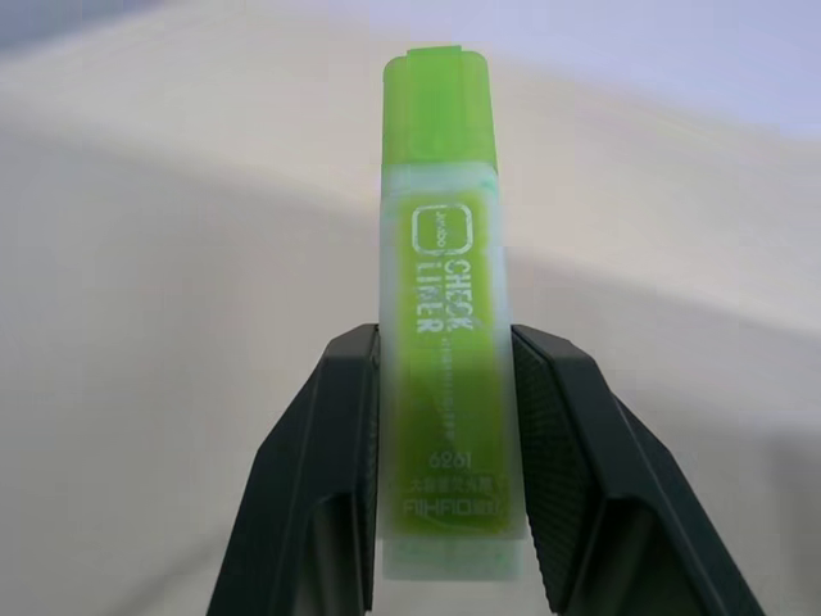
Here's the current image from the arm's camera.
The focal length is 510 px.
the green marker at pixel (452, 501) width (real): 2.2 centimeters
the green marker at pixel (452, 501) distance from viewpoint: 7.8 centimeters
